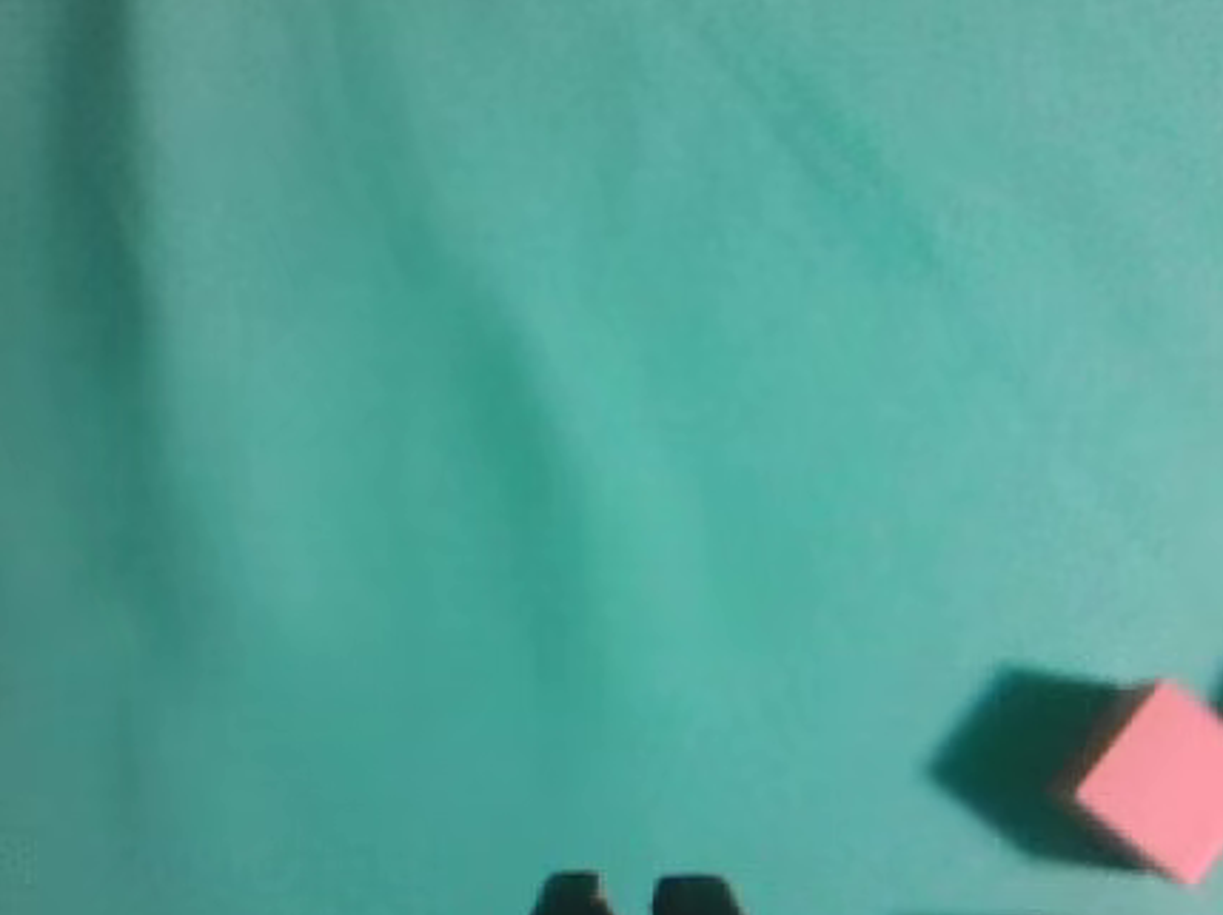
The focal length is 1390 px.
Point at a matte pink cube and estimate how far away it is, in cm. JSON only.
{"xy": [1173, 779], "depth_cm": 27.6}
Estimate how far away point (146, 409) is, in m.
0.32
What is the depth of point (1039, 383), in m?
0.31
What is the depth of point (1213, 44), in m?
0.32
